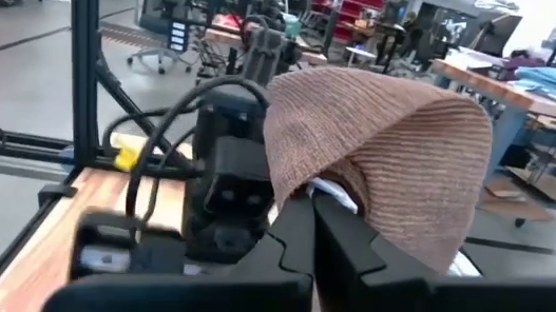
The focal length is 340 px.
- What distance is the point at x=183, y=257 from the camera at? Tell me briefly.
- Somewhere near 21.4 centimetres.
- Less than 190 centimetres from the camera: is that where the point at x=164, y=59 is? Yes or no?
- no
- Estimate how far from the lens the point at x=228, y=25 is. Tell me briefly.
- Roughly 224.9 centimetres from the viewpoint.
